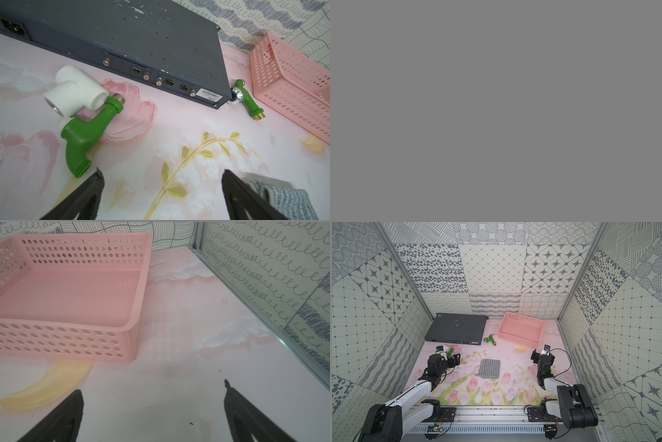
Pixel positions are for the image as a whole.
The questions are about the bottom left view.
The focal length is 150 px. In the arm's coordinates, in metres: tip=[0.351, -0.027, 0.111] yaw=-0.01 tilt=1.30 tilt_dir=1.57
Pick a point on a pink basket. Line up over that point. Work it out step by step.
Pink basket: pixel (33, 338)
Where the gripper would land: (156, 437)
Offset right in the picture ~ -0.158 m
Offset up in the picture ~ 0.086 m
Picture right, in the arm's axes = (cos(yaw), sin(yaw)) = (cos(-0.01), sin(-0.01)) = (1.000, -0.010)
Picture up, in the arm's axes = (-sin(yaw), cos(yaw)) = (0.010, 1.000)
Move = offset right * picture right + offset up * picture up = -0.158 * (1.000, -0.010) + 0.086 * (0.010, 1.000) = (-0.157, 0.088) m
Goal = tip + move = (0.351, -0.027) + (-0.157, 0.088) = (0.194, 0.061) m
Distance to move = sqrt((-0.157)**2 + 0.088**2) = 0.180 m
Already lined up (within 0.02 m)? 0.180 >= 0.02, so no
